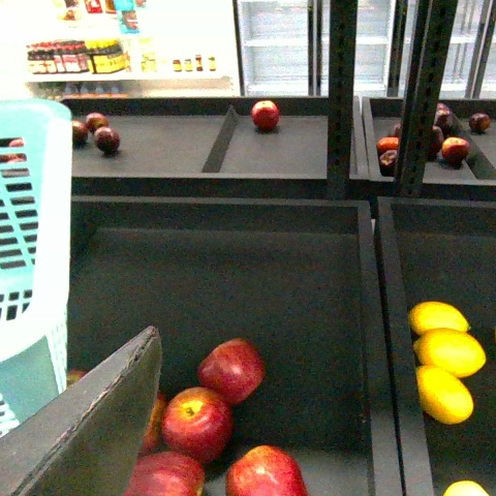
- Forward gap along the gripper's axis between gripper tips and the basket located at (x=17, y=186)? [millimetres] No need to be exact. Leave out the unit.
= 319
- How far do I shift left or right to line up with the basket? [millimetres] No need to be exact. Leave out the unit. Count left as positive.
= +295
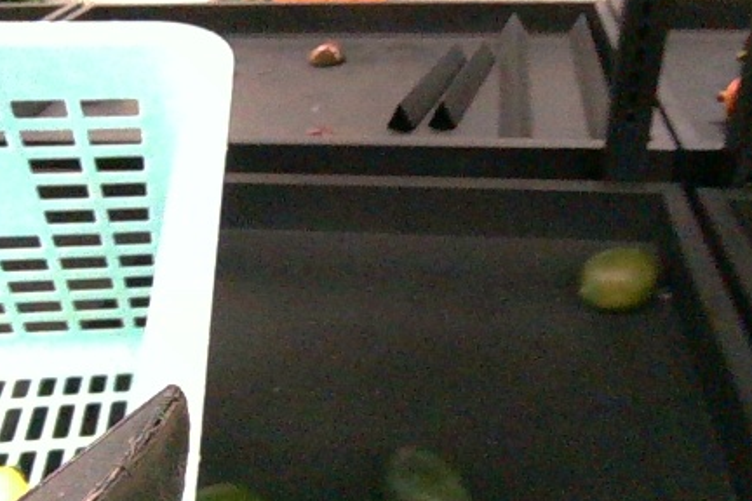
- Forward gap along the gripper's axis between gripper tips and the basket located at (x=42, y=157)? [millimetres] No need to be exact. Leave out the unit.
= 236
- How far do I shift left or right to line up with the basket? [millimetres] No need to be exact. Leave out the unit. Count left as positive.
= +189
